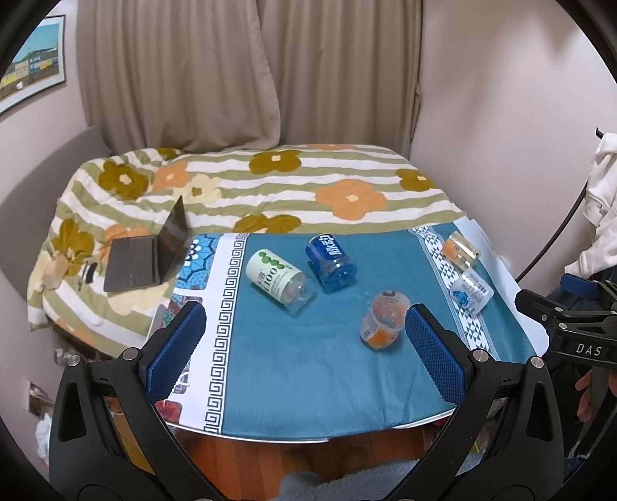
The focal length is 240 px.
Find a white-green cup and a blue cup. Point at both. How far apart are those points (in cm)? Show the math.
White-green cup: pixel (278, 278), depth ≈ 35.5 cm
Blue cup: pixel (331, 261), depth ≈ 38.0 cm
Offset across the image ≈ 8.5 cm
Depth offset = 38.0 - 35.5 = 2.5 cm
Total distance = √(offset across the image² + depth offset²) = √(8.5² + 2.5²) = 8.9 cm
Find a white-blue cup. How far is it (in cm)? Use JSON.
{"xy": [471, 290], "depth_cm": 33.7}
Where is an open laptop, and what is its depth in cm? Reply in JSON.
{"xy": [150, 254], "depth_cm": 71.0}
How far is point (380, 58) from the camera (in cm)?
111.6
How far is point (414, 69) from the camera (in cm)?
110.8
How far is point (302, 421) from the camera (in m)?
0.243
